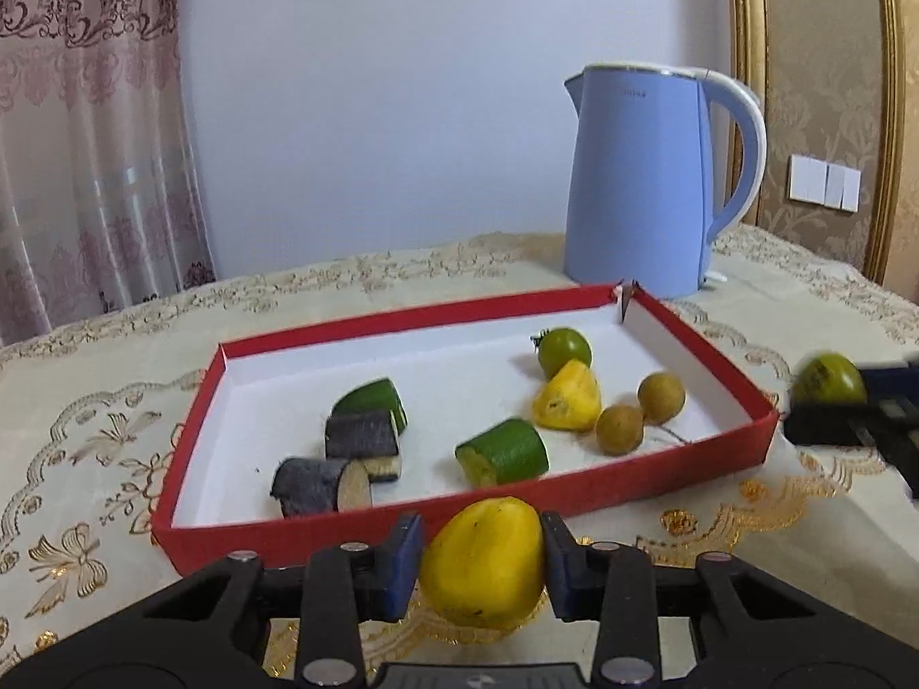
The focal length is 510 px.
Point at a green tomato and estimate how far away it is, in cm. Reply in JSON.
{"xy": [557, 345], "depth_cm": 32.1}
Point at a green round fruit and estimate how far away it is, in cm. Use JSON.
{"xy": [829, 376], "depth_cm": 16.3}
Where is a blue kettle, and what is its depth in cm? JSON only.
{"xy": [640, 208], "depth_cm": 44.0}
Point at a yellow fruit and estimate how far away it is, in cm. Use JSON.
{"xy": [482, 569], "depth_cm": 12.6}
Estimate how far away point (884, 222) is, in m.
0.77
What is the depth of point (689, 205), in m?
0.44
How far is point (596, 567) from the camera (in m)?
0.10
